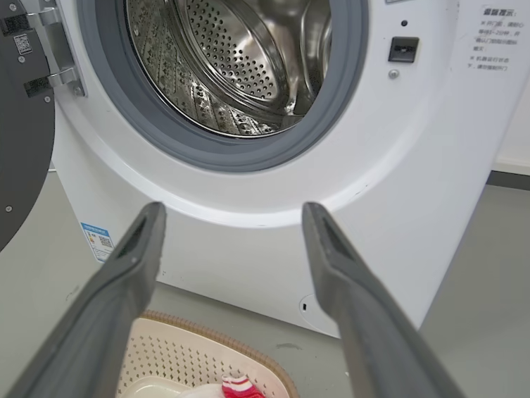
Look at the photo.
In millimetres, what is the displacement from the camera's optical center to the pale sticker? Use the axes x right, y down, z forward.
212, -122, 262
